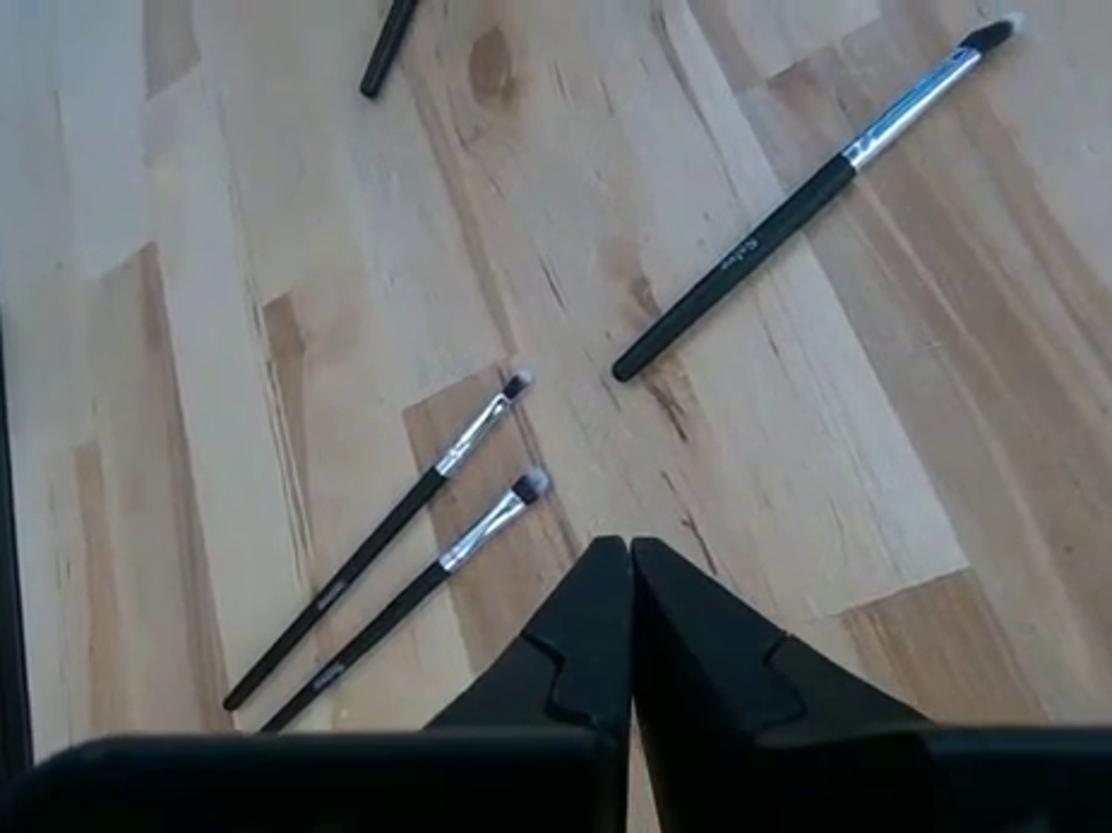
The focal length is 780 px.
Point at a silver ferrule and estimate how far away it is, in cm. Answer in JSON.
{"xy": [947, 73], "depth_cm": 20.1}
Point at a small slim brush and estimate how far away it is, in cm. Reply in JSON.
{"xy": [431, 483], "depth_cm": 23.5}
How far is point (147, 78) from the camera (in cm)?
33.5
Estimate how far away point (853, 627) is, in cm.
18.4
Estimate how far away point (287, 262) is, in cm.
28.0
